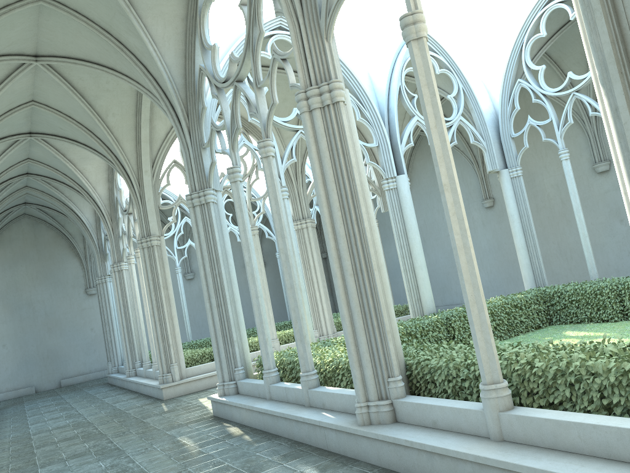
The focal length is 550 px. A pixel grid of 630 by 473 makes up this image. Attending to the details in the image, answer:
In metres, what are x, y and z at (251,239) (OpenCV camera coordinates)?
(-1.01, 0.04, 8.75)

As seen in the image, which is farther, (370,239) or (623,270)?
(623,270)

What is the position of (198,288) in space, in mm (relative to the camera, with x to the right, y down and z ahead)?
(-5878, 2621, 27507)

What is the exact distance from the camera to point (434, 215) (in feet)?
76.0

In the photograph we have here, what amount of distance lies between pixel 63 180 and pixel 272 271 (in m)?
13.3

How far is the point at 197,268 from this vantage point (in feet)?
90.7

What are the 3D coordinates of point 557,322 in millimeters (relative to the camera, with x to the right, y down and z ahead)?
(5551, 1963, 12478)

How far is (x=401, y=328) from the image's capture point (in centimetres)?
1053

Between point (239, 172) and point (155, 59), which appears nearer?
point (239, 172)

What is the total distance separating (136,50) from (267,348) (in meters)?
5.89

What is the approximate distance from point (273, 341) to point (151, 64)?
8.29 meters

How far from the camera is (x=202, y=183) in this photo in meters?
10.1

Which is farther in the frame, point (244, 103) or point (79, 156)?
point (79, 156)

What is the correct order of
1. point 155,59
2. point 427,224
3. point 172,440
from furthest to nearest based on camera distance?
1. point 427,224
2. point 155,59
3. point 172,440

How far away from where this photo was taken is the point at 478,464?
4257 millimetres

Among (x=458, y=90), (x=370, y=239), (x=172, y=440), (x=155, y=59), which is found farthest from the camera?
(x=458, y=90)

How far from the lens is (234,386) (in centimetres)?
959

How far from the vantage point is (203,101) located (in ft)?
32.3

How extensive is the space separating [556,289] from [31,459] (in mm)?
11056

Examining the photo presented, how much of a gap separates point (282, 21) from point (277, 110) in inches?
154

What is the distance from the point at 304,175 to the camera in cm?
1688

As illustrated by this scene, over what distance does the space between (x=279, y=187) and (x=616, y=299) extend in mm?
7805

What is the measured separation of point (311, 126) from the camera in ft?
20.1
